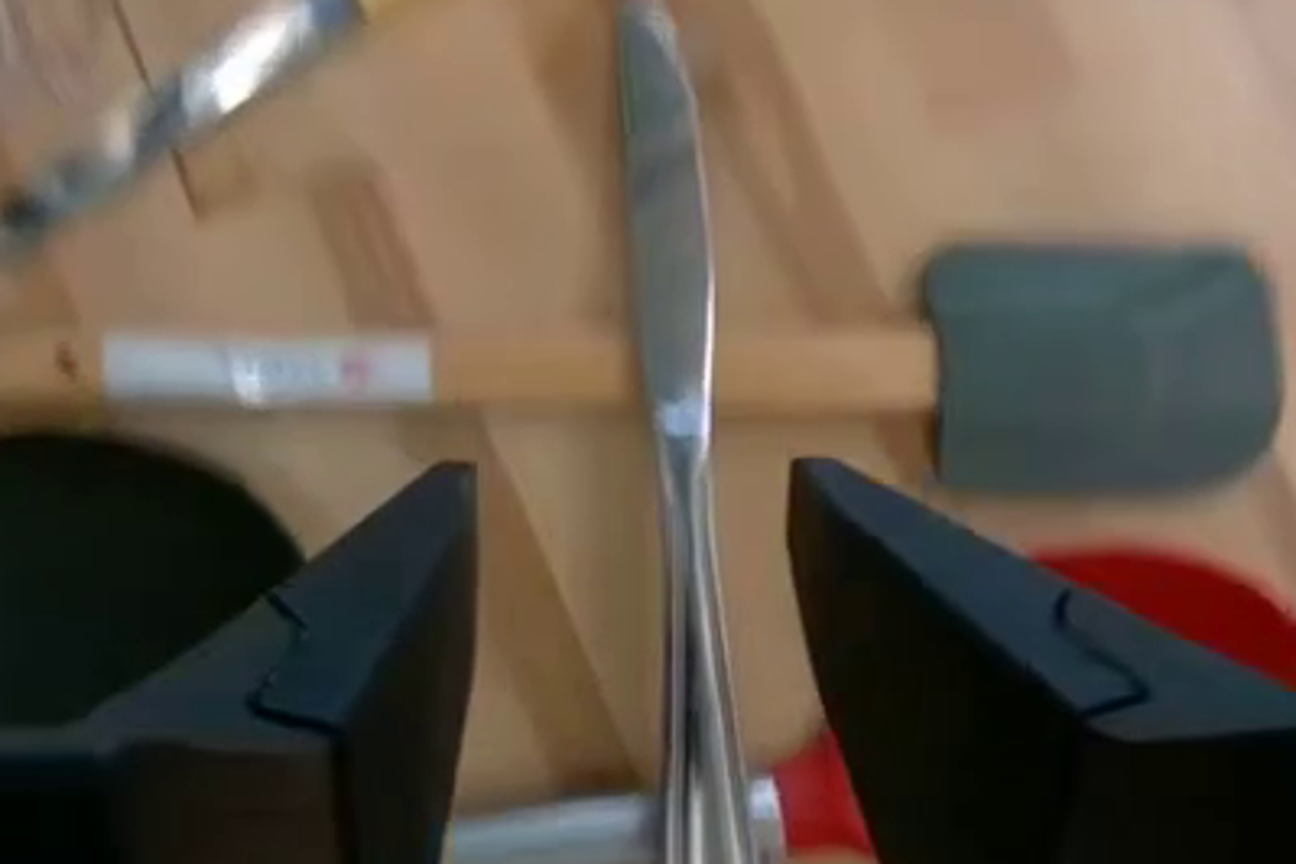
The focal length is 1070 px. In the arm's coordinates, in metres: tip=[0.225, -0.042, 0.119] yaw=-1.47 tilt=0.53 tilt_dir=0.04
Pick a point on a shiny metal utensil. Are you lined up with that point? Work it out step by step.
Shiny metal utensil: pixel (712, 862)
Spot straight below the gripper: (582, 513)
Error right in the image ≈ 0.029 m
Error up in the image ≈ -0.075 m
Image right, in the arm's axes = (cos(yaw), sin(yaw)) = (cos(-1.47), sin(-1.47)) = (0.101, -0.995)
Image up, in the arm's axes = (-sin(yaw), cos(yaw)) = (0.995, 0.101)
Move = error right * image right + error up * image up = 0.029 * (0.101, -0.995) + (-0.075) * (0.995, 0.101) = (-0.072, -0.036) m
Target = tip + move = (0.225, -0.042) + (-0.072, -0.036) = (0.153, -0.078) m
Distance to move = sqrt((-0.072)^2 + (-0.036)^2) = 0.080 m
Lined up (within 0.02 m)? 0.080 >= 0.02, so no
